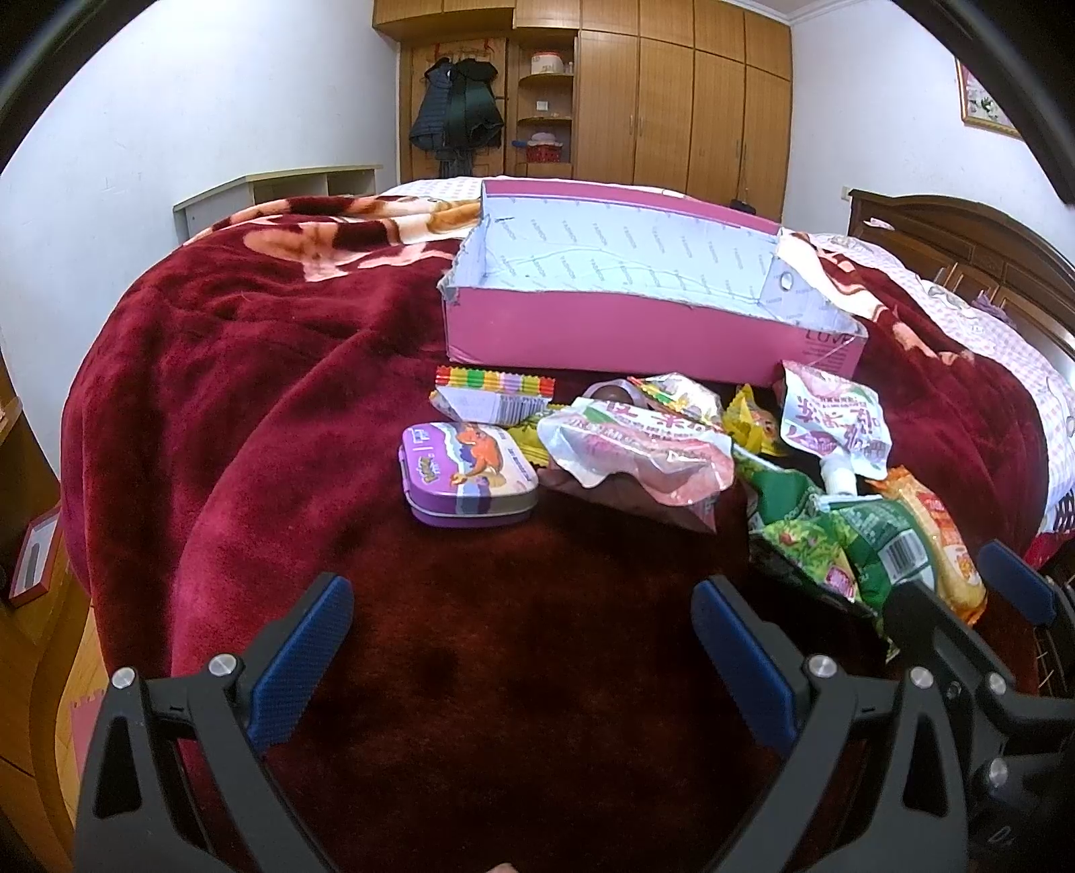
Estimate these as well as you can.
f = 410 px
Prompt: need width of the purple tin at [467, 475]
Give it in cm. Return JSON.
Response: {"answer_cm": 4.8}

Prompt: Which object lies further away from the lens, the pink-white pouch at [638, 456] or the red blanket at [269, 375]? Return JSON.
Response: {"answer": "red blanket"}

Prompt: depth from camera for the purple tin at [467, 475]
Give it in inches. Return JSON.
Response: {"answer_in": 5.6}

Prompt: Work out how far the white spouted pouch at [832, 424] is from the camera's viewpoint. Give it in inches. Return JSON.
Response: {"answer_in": 6.4}

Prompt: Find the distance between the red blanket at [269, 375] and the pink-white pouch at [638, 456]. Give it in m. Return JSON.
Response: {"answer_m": 0.205}

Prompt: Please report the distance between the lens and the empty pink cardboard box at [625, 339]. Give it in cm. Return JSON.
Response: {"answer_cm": 20.8}

